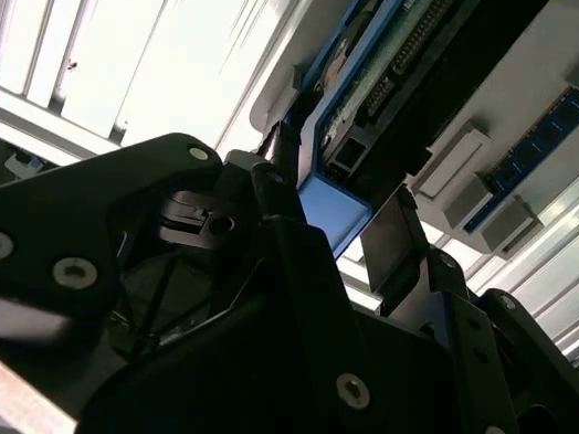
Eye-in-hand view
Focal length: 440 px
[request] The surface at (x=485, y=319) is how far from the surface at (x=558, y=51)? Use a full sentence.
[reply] Between the surface at (x=558, y=51) and the surface at (x=485, y=319), the distance is 8.3 inches.
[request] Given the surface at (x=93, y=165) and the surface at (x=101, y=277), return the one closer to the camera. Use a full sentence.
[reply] Looking at the surface at (x=93, y=165) and the surface at (x=101, y=277), the camera sits closer to the surface at (x=101, y=277).
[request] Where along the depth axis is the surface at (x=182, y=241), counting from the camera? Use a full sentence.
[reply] The z-distance from the camera to the surface at (x=182, y=241) is 4.2 inches.
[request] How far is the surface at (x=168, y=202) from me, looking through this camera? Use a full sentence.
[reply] Seen from the camera, the surface at (x=168, y=202) lies at a depth of 4.0 inches.
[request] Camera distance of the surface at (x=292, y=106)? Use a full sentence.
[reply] In this image, the depth of the surface at (x=292, y=106) is roughly 8.6 inches.
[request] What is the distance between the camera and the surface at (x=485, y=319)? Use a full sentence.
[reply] Judging by eye, the surface at (x=485, y=319) is 3.9 inches from the camera.
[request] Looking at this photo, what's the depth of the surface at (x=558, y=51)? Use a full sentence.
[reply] The distance between the camera and the surface at (x=558, y=51) comes out to 9.3 inches.
